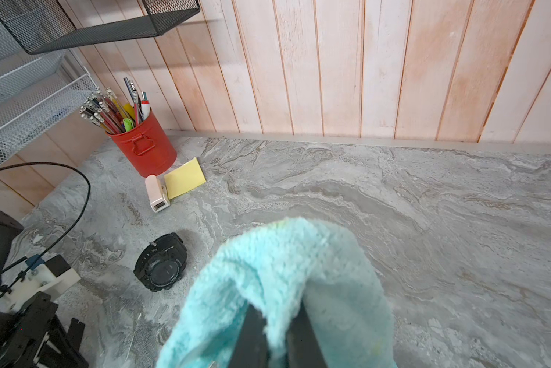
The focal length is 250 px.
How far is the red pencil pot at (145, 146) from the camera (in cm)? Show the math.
Physical size ≈ 11.0 cm
Opposite edges: (134, 128), (160, 173)
Size in the image = √((160 − 134)² + (173 − 128)²) = 52 px
Distance = focal length × physical size ÷ size in the image = 250 × 11.0 ÷ 52 = 52.9 cm
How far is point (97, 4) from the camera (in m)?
0.533
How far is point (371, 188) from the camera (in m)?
0.402
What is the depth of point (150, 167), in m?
0.536
